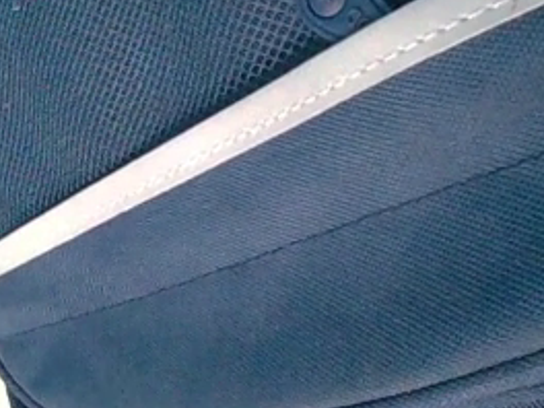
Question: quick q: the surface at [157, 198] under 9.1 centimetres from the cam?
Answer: no

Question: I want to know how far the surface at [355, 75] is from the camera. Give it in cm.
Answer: 14.7

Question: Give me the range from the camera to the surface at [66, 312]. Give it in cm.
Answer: 21.4

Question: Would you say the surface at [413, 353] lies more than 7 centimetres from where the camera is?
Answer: yes

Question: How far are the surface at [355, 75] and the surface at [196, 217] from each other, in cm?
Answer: 5.1

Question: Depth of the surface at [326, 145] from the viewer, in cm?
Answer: 15.4

